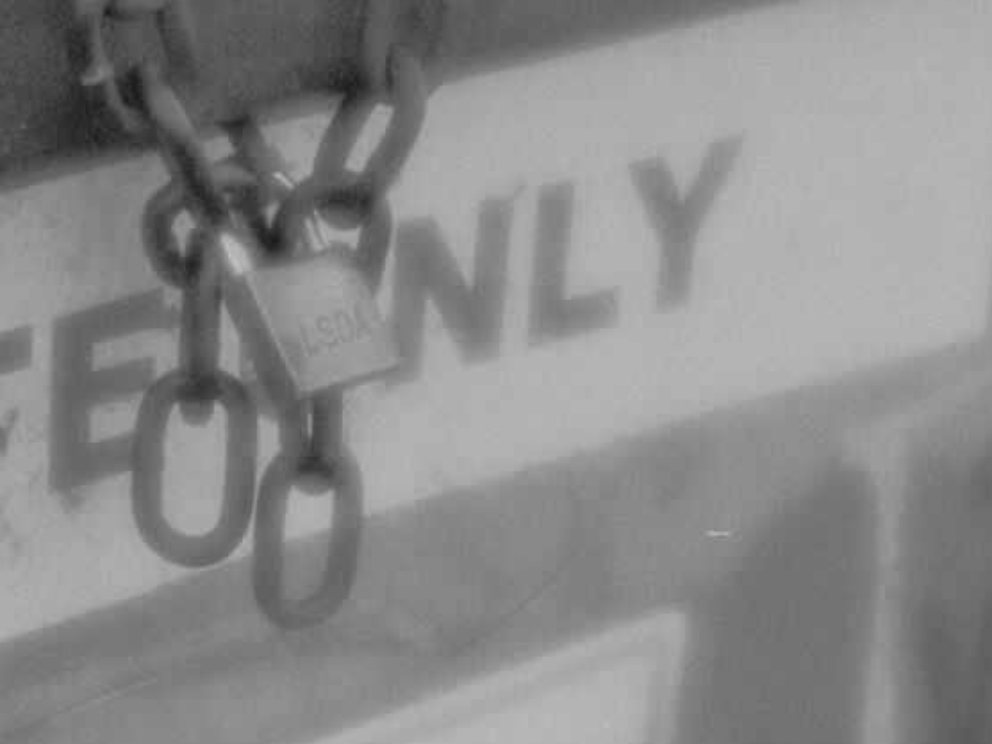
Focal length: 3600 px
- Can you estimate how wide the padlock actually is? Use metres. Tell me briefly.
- The width across the padlock works out to 0.040 m.
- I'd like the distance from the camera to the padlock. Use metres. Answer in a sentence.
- The picture puts the padlock at a depth of 0.932 m.
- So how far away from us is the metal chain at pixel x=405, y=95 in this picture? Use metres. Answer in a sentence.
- The camera is separated from the metal chain at pixel x=405, y=95 by 0.963 m.
